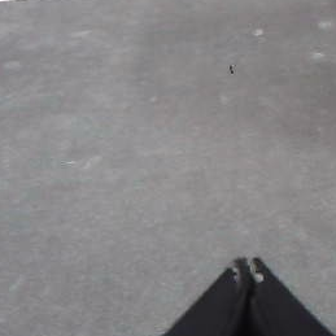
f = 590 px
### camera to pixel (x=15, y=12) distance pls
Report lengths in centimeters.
about 73.6 cm

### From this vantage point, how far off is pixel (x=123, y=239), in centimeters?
about 33.9 cm

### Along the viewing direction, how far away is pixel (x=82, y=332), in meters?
about 0.287 m

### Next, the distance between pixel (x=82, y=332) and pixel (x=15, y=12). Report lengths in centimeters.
about 53.9 cm

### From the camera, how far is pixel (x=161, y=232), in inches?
about 13.3 in

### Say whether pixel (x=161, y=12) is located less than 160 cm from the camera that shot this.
yes

